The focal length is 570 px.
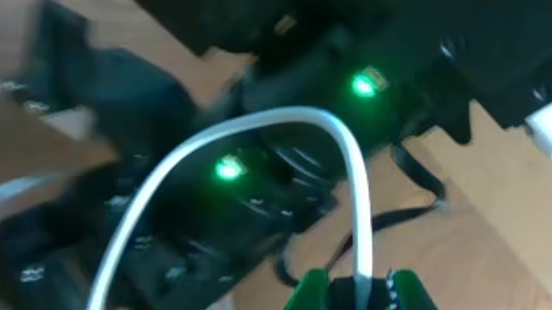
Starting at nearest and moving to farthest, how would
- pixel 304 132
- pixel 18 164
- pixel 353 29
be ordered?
pixel 353 29 < pixel 304 132 < pixel 18 164

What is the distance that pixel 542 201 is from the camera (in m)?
0.804

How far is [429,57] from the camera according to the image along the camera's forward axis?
0.145m

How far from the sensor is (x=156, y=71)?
25.8 centimetres

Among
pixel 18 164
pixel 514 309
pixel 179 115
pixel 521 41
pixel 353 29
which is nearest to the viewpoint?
pixel 521 41

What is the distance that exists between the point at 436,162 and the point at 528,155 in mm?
148

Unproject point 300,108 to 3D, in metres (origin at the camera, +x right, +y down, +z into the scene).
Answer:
(0.008, -0.014, 0.170)

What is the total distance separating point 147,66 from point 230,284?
0.103 metres

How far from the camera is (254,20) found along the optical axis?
0.163m

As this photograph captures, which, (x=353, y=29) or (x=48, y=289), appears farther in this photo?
(x=48, y=289)

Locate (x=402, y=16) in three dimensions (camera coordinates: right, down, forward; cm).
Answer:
(3.2, -3.5, 14.1)

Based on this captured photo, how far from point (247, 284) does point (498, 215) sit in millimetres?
436

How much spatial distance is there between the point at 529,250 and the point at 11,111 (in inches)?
28.28

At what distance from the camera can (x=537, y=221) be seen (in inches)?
32.32

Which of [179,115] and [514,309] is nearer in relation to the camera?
[179,115]

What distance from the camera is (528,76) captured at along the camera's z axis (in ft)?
0.460

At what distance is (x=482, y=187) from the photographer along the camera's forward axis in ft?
2.794

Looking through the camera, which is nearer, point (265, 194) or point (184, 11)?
point (184, 11)

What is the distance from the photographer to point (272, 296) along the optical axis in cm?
63.3

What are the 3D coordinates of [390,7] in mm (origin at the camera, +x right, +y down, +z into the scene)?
(29, -38, 142)

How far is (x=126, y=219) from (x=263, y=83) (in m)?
0.068

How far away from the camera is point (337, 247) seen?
72.2cm

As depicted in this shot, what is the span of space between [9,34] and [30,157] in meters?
0.153
